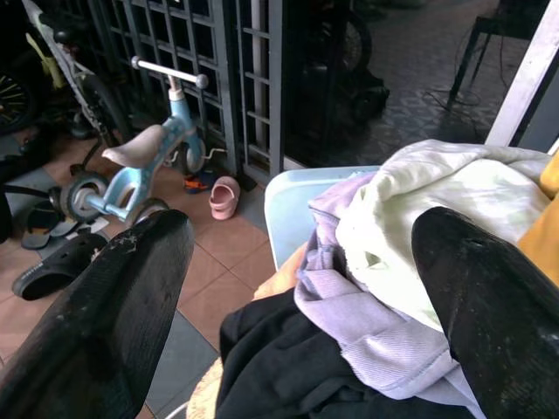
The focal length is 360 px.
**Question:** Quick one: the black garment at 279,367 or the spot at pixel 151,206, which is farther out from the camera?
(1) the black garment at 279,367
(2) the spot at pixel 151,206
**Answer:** (2)

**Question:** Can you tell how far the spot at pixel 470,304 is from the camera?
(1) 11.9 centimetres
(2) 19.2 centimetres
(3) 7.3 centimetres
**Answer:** (3)

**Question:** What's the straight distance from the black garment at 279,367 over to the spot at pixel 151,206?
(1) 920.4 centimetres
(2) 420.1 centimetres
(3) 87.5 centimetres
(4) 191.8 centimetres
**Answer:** (3)

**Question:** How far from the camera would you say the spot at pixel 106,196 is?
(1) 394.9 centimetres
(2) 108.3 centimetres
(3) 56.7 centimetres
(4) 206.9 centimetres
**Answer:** (2)

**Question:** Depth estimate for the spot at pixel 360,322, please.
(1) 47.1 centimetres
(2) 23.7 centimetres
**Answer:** (2)

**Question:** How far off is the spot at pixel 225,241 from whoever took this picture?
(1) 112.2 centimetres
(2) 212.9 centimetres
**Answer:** (1)

